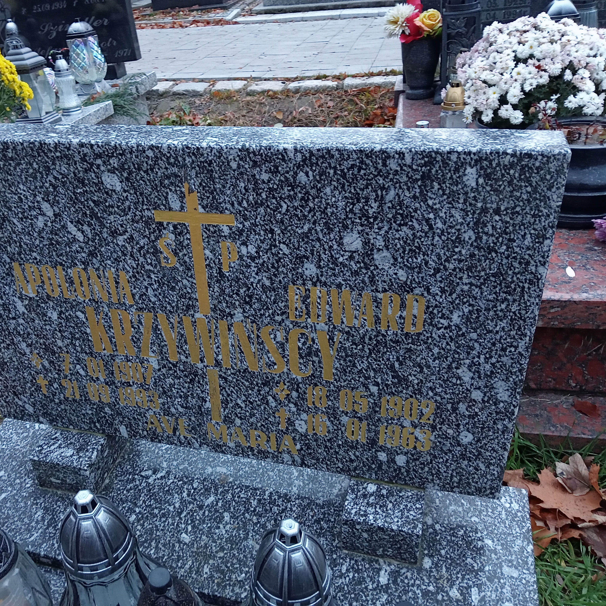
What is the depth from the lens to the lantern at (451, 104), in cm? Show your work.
Edge pixels: (453, 80), (453, 127)
Physical size across the view ≈ 15.4 cm
Size in the image = 127 - 80 = 47 px
Focal length ≈ 650 px
Distance from the camera = focal length · physical size / size in the image = 650 · 15.4 / 47 = 213.0 cm
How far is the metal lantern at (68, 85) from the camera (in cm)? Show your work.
Edge pixels: (57, 56), (73, 113)
Physical size across the view ≈ 25.3 cm
Size in the image = √((73 - 57)² + (113 - 56)²) = 59 px
Distance from the camera = focal length · physical size / size in the image = 650 · 25.3 / 59 = 278.7 cm
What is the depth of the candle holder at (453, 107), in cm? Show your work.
Edge pixels: (453, 80), (453, 127)
Physical size across the view ≈ 15.4 cm
Size in the image = 127 - 80 = 47 px
Distance from the camera = focal length · physical size / size in the image = 650 · 15.4 / 47 = 213.0 cm
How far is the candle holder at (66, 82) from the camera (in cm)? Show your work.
Edge pixels: (57, 55), (73, 113)
Physical size across the view ≈ 25.5 cm
Size in the image = √((73 - 57)² + (113 - 55)²) = 60 px
Distance from the camera = focal length · physical size / size in the image = 650 · 25.5 / 60 = 276.2 cm
